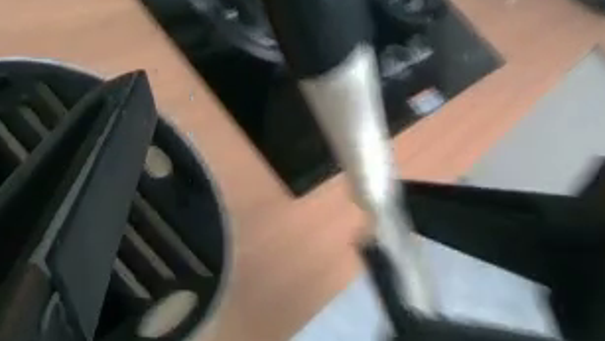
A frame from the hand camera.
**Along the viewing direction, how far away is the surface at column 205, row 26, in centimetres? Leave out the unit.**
68.0

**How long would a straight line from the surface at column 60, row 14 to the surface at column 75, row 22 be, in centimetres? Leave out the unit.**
1.5

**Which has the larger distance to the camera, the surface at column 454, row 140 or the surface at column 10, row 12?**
surface at column 454, row 140

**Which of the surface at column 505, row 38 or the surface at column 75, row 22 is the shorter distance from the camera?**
surface at column 75, row 22

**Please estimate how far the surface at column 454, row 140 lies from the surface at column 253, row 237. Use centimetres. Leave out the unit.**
38.2

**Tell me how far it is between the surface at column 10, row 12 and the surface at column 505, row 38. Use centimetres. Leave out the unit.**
90.8

